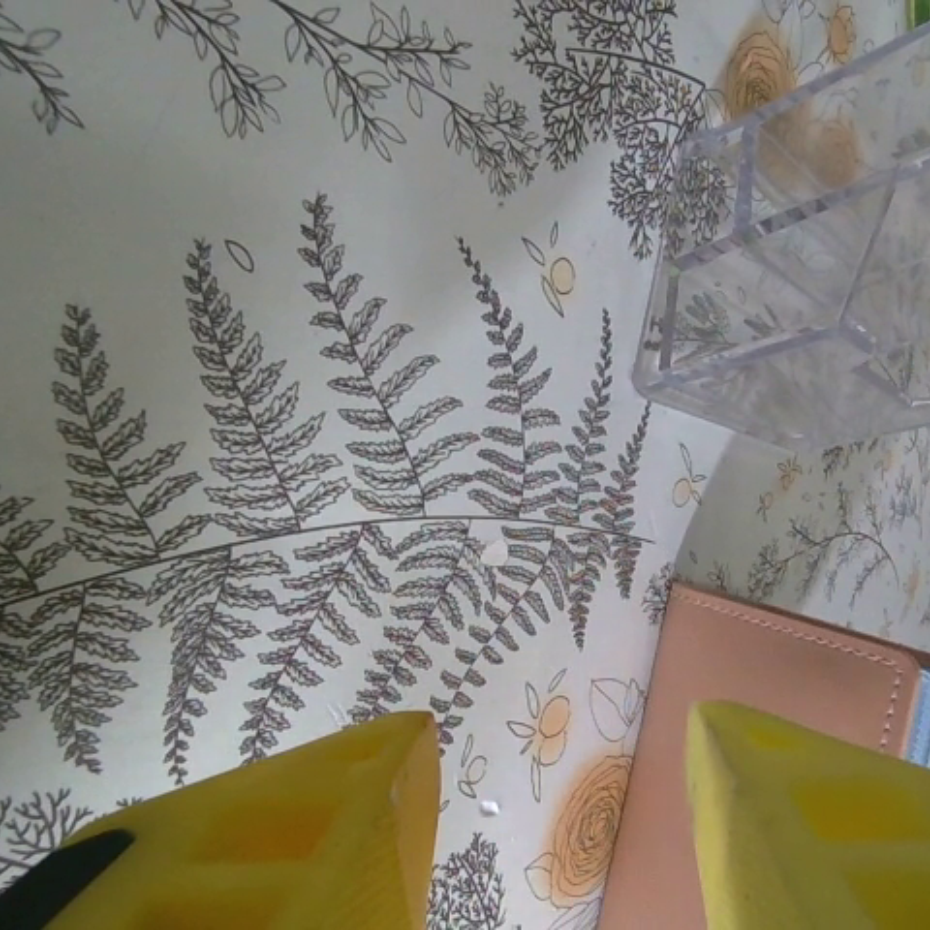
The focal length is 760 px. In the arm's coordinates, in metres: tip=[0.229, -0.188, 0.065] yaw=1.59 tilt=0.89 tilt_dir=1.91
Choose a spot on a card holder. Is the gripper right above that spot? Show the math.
Card holder: at (915, 706)
Going straight down, the gripper lands at: (330, 632)
Error right in the image ≈ 0.092 m
Error up in the image ≈ -0.029 m
Image right, in the arm's axes = (cos(yaw), sin(yaw)) = (cos(1.59), sin(1.59)) = (-0.019, 1.000)
Image up, in the arm's axes = (-sin(yaw), cos(yaw)) = (-1.000, -0.019)
Move = error right · image right + error up · image up = 0.092 · (-0.019, 1.000) + (-0.029) · (-1.000, -0.019) = (0.027, 0.093) m
Goal = tip + move = (0.229, -0.188) + (0.027, 0.093) = (0.256, -0.095) m
Distance to move = √(0.027² + 0.093²) = 0.097 m
Lined up (within 0.02 m)? 0.097 ≥ 0.02, so no
